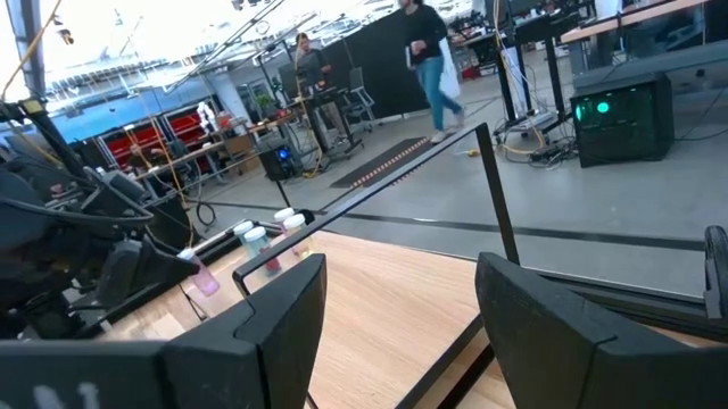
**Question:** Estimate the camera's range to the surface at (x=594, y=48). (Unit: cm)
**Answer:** Estimated at 252.0 cm.

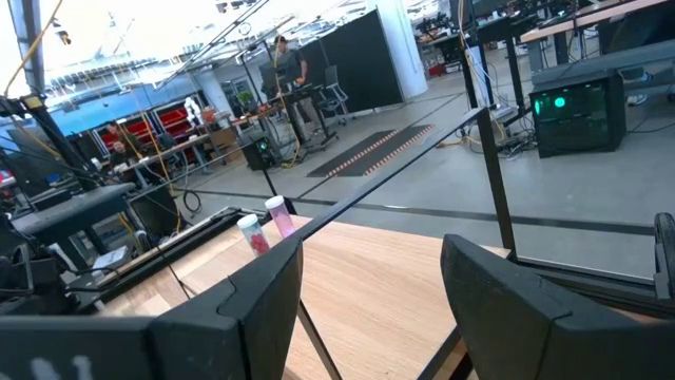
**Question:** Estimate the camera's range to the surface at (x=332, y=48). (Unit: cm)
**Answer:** Estimated at 481.9 cm.

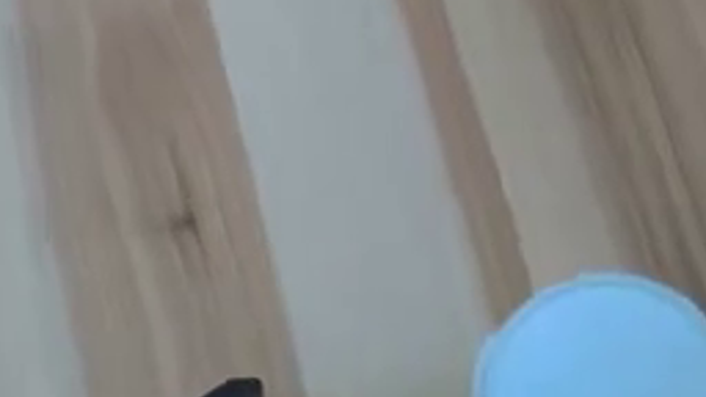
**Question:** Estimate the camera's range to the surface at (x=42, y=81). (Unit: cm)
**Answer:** Estimated at 18.1 cm.

